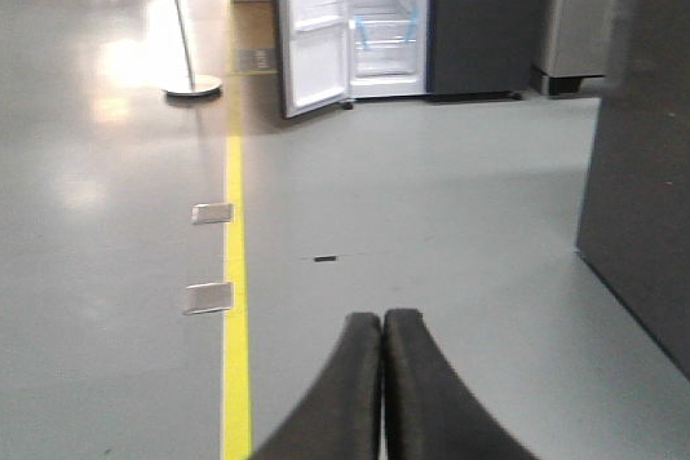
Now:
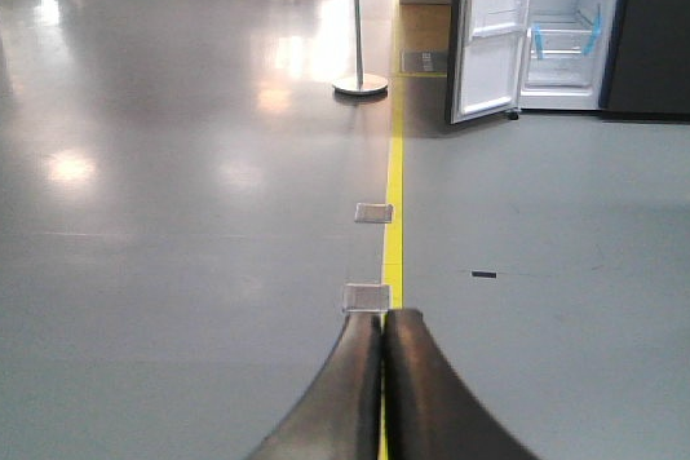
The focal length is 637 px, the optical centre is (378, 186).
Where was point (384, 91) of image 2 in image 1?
[218, 91]
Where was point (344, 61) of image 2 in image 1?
[177, 64]
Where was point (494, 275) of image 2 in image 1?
[335, 258]
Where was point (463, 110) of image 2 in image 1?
[296, 103]
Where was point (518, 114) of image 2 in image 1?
[352, 104]
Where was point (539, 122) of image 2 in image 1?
[372, 109]
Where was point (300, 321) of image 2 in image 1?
[140, 330]
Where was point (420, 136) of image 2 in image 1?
[258, 133]
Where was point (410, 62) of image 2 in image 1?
[244, 61]
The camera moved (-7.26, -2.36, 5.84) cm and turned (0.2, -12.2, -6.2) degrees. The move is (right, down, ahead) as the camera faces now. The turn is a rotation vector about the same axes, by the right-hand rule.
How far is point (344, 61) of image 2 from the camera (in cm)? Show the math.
Same point in image 1: (177, 64)
Lens distortion: small
With the camera's turn undone = (177, 64) rotated by (-0.2, 12.2, 6.2) degrees = (332, 58)
Parallax in x = 332 - 344 = -12 px
Pixels from centre = 332 - 378 = -46 px
Depth = (focal length * move right - pixels from centre * move ahead) / parallax = (637 * (-7.26) - (-46) * 5.84) / (-12) = (-4624.62 - (-268.64)) / (-12) = -4355.98 / (-12) = 363.0 cm
